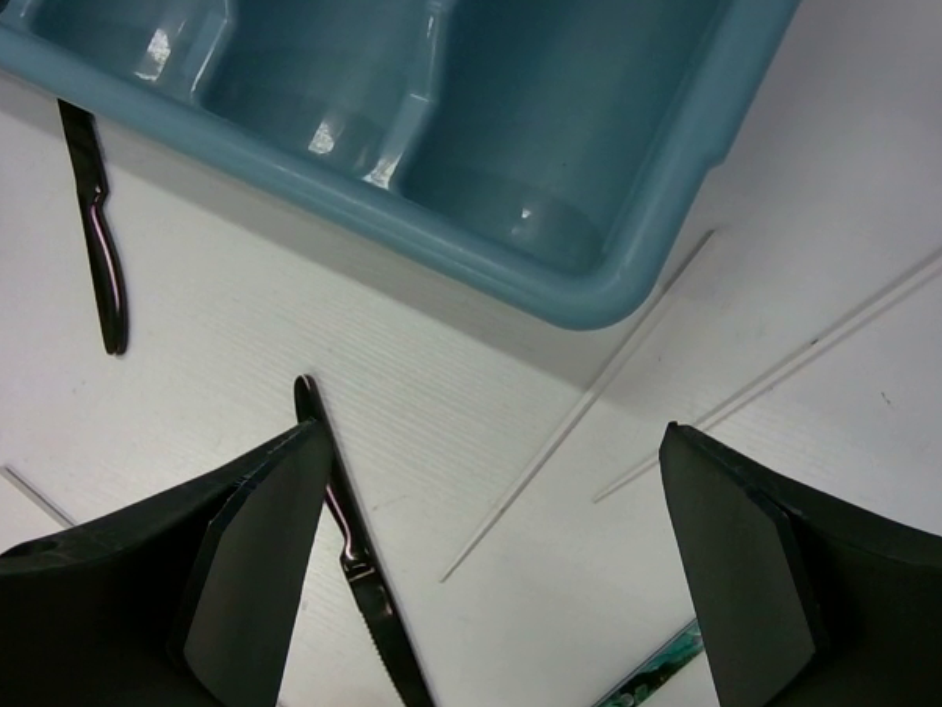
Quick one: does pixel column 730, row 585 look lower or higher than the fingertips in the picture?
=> lower
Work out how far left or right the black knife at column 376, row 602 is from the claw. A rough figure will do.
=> 62mm to the left
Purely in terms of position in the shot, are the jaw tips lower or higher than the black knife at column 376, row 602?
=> higher
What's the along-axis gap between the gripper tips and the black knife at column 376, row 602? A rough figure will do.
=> 32mm
